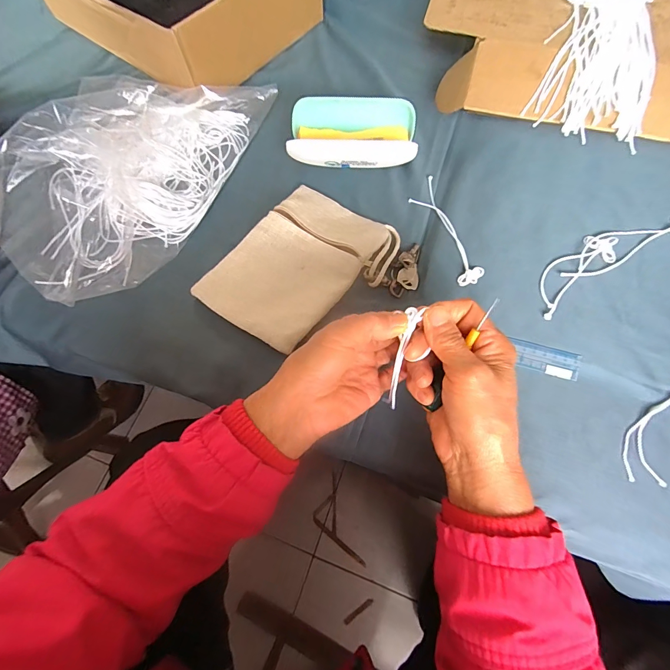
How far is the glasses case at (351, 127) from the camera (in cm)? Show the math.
Edges: (285, 145), (417, 144)
Actual span: about 16.8 cm
Span in the image = sqrt((417 - 285)^2 + (145 - 144)^2) = 132 px
Focal length: about 350 px
Depth = focal length * actual span / span in the image = 350 * 16.8 / 132 = 44.5 cm
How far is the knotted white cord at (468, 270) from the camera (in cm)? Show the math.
Edges: (427, 178), (481, 277)
Actual span: about 13.4 cm
Span in the image = sqrt((481 - 427)^2 + (277 - 178)^2) = 113 px
Depth = focal length * actual span / span in the image = 350 * 13.4 / 113 = 41.5 cm
